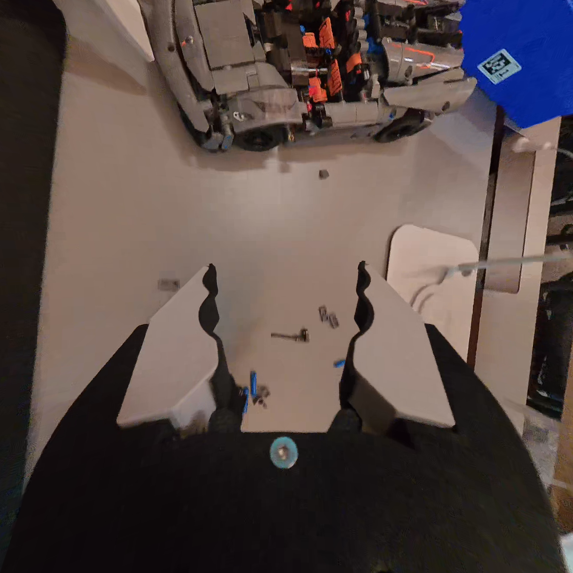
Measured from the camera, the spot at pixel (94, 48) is 18 cm away.
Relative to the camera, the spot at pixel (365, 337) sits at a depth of 8 cm.
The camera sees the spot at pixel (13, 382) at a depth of 17 cm.
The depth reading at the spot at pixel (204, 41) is 17 cm.
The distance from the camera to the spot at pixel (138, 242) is 20 cm.
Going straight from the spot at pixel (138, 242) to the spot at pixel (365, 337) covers 20 cm.
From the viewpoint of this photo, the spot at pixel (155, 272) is 21 cm away.
